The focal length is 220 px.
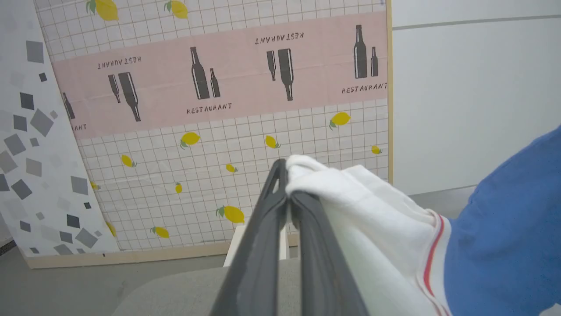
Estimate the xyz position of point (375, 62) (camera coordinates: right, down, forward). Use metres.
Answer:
(0.359, -0.323, 0.787)

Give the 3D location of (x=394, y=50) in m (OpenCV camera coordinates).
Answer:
(0.522, -0.448, 0.950)

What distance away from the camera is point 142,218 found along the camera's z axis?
0.95 metres

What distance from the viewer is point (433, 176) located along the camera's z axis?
1.10 metres

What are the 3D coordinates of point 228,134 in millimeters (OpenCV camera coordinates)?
(-201, -62, 847)

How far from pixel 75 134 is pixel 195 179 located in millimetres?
519

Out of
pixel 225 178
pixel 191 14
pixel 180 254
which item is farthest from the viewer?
pixel 180 254

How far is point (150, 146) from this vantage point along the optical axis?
85.7cm

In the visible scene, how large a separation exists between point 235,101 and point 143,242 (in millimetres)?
800

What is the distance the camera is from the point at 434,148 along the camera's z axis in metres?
1.06

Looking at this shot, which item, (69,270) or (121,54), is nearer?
(121,54)

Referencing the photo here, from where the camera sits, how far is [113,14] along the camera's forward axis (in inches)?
28.59

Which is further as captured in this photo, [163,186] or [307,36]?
[163,186]

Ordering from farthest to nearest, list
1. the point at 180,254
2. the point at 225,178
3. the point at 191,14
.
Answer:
the point at 180,254, the point at 225,178, the point at 191,14

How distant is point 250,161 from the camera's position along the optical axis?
87.7 centimetres

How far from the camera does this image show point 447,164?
1.08 m

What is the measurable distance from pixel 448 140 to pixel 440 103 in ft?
0.64

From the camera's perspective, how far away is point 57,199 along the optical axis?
36.41 inches

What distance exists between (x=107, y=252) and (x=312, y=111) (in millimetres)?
1177

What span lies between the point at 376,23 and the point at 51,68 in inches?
48.29

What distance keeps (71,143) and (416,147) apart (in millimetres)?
1561

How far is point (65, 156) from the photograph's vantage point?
0.87 metres
